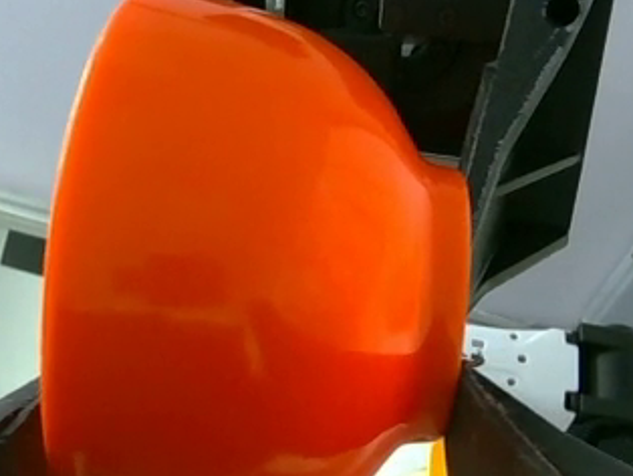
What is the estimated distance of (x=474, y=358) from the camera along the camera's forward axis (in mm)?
533

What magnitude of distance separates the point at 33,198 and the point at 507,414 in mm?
861

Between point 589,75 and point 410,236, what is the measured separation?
0.112 metres

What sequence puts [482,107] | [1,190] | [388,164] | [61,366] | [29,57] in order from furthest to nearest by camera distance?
[1,190] → [29,57] → [482,107] → [388,164] → [61,366]

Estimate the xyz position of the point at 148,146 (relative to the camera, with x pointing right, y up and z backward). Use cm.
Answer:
(-2.3, 1.2, -10.6)

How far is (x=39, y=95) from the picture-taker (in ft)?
2.618

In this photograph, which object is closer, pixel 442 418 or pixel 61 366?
pixel 61 366

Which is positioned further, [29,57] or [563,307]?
[563,307]

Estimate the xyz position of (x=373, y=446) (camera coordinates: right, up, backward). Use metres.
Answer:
(0.009, -0.033, -0.123)

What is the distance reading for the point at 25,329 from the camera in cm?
309.3

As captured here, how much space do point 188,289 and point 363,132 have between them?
4.0cm

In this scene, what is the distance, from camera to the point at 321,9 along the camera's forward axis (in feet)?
0.805

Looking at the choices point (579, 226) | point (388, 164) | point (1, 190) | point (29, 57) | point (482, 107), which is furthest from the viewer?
point (1, 190)

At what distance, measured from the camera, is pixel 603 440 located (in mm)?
510

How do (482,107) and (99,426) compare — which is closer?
(99,426)

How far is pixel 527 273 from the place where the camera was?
88.6cm

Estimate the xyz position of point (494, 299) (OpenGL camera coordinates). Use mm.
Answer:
(206, -72, -924)

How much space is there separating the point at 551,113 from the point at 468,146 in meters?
0.046

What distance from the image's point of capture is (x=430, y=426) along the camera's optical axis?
13.4cm

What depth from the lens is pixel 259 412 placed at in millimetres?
107

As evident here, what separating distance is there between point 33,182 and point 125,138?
2.731 feet

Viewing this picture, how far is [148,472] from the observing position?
105mm
